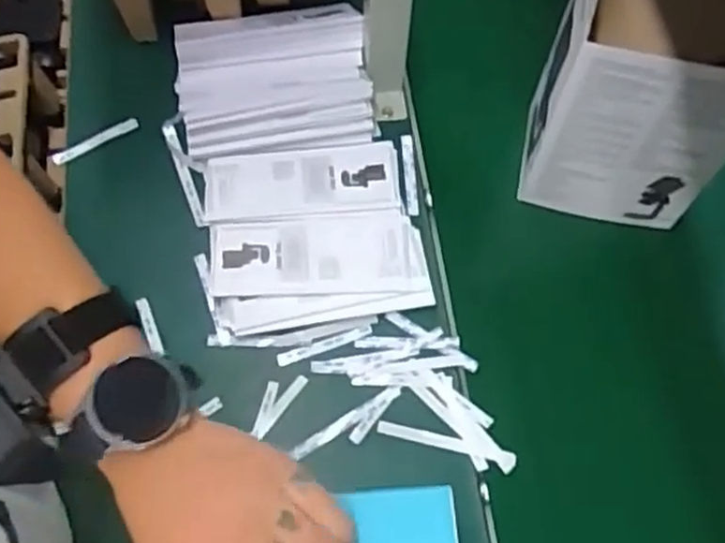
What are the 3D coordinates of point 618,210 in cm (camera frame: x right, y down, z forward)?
(24.5, -5.9, 69.6)

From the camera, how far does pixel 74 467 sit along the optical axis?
1.944ft

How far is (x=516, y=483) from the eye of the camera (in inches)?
33.29

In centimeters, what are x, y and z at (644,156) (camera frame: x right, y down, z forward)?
(23.7, -9.6, 61.1)

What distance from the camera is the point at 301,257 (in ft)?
2.193

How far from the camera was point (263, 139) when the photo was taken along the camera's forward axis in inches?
28.04

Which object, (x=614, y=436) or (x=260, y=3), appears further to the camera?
(x=614, y=436)

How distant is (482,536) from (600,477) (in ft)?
0.904

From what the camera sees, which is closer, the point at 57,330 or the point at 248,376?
the point at 57,330

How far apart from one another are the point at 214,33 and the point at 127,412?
47.1 cm

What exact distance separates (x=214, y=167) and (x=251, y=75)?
0.096m

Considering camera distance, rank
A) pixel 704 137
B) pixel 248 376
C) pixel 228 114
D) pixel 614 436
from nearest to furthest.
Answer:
pixel 704 137 → pixel 248 376 → pixel 228 114 → pixel 614 436

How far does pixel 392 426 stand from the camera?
629 millimetres

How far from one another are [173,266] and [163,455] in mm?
605

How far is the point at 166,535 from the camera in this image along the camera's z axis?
0.349 m

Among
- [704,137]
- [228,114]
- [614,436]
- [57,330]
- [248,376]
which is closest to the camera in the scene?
[57,330]

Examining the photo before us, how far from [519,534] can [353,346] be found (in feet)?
1.108

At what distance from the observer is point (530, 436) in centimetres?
85.4

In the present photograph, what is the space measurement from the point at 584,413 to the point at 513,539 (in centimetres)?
16.4

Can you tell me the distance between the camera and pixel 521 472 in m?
0.849

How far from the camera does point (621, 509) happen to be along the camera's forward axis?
2.621ft

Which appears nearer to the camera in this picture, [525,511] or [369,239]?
[369,239]

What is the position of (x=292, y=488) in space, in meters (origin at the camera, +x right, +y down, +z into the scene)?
(-0.034, 0.105, 0.355)
